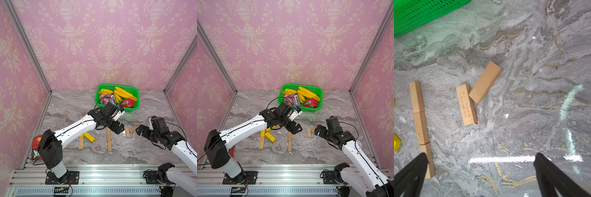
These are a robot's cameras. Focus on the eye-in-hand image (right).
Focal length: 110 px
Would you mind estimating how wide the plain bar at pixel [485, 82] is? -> about 1.1 in
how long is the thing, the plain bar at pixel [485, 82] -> about 2.9 in
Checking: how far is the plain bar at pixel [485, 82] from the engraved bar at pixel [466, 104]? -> about 2.2 in
